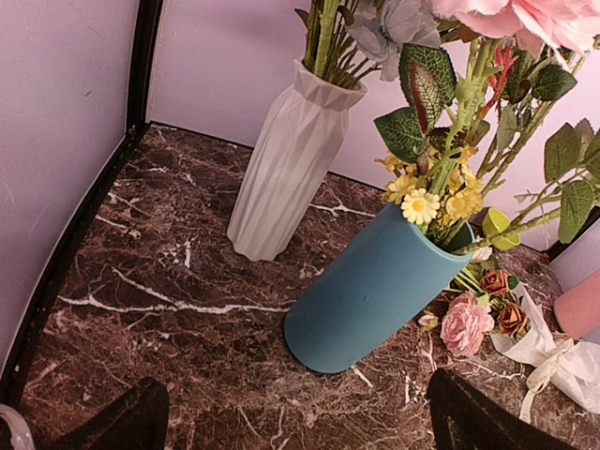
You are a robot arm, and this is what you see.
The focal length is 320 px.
If you stood in front of the camera looking at it, would the pink bloom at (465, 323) be on your right? -> no
To grab the pink bloom, should the gripper head right or left in the camera's view? -> right
